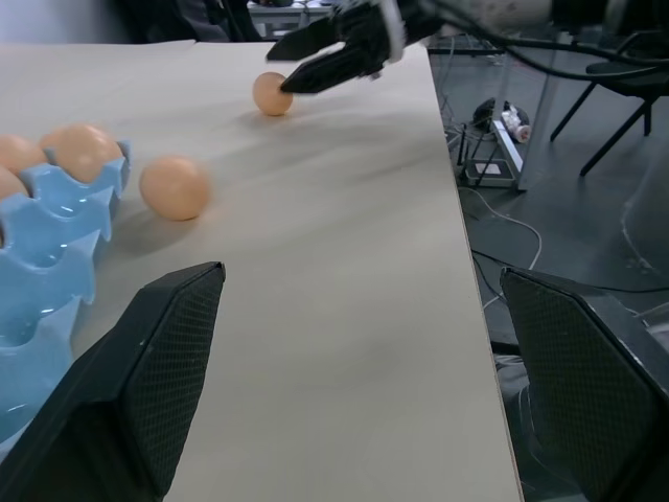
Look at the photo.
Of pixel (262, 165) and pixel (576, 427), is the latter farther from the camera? no
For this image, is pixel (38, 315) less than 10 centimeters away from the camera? no
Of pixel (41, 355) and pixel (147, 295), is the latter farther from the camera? no
